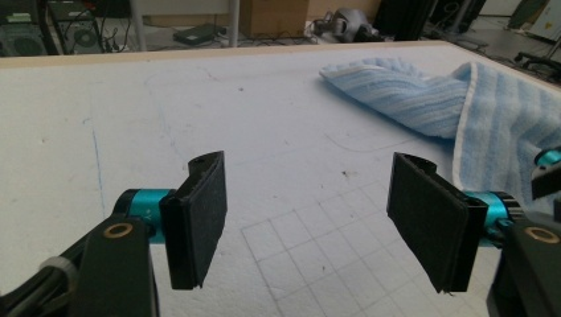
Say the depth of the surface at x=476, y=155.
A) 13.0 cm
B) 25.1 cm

B)

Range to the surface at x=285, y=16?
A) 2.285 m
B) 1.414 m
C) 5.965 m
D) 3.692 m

A)

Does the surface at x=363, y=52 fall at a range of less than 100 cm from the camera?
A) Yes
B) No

A)

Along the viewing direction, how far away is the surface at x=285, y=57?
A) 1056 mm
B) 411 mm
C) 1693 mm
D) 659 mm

B)

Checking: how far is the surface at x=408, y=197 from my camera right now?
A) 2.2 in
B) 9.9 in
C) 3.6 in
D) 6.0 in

C)

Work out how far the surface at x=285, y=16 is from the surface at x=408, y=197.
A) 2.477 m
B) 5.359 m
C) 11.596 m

A)

